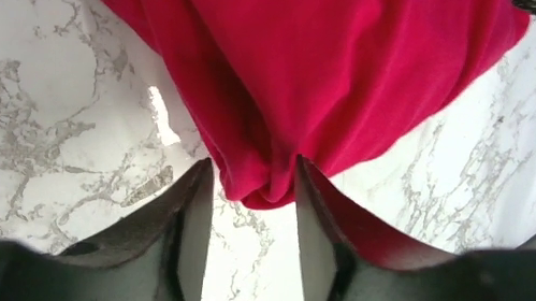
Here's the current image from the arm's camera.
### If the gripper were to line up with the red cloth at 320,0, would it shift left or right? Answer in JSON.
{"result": "right"}

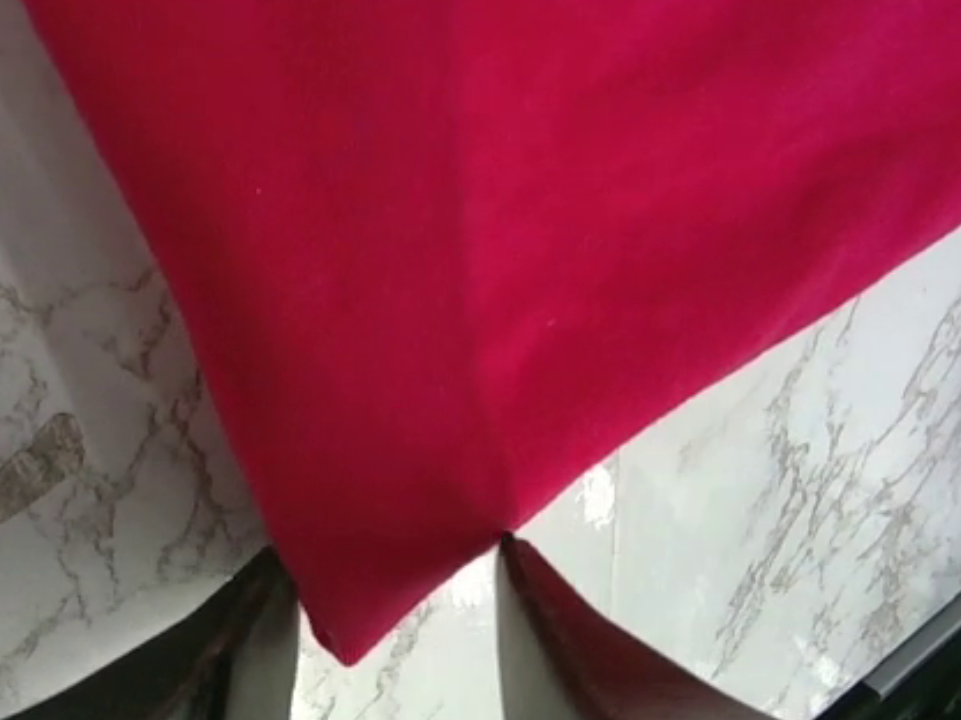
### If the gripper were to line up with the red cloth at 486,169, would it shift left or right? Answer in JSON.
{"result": "right"}

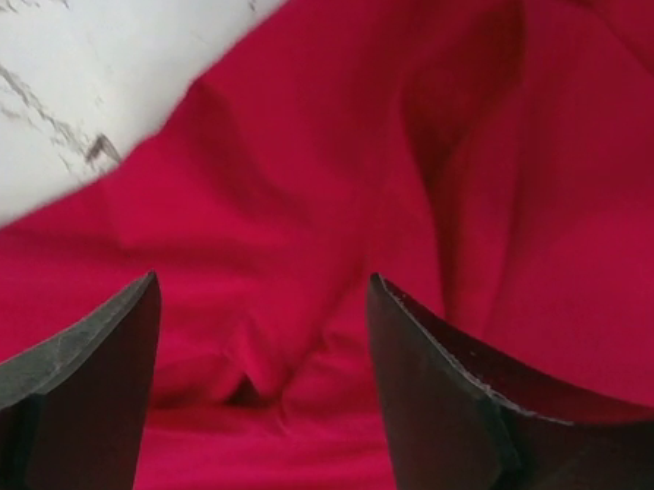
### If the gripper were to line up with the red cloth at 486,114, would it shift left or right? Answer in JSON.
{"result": "right"}

